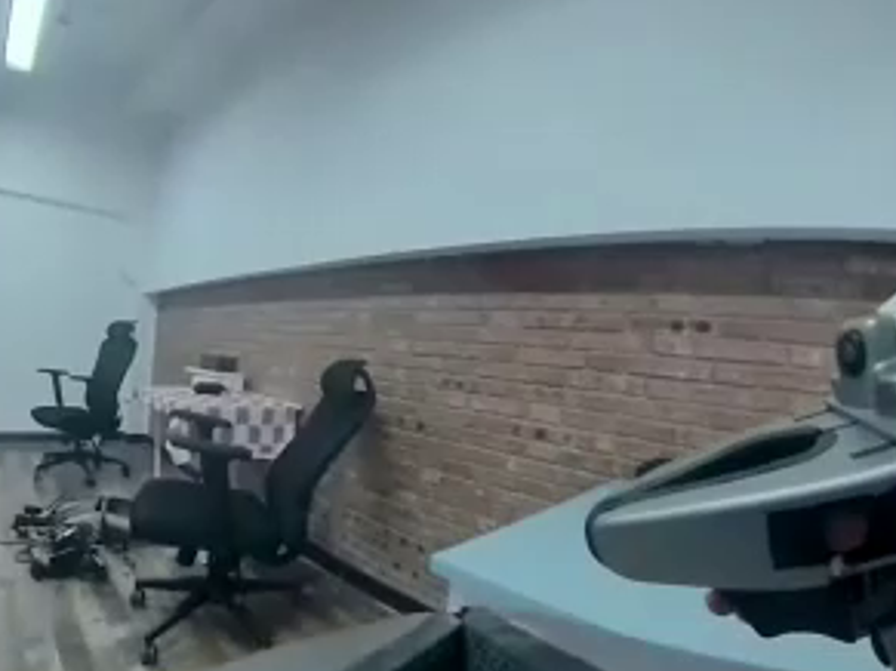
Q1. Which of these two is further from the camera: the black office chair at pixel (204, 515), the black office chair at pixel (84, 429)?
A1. the black office chair at pixel (84, 429)

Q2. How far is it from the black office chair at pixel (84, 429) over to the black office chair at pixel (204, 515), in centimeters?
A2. 225.5 cm

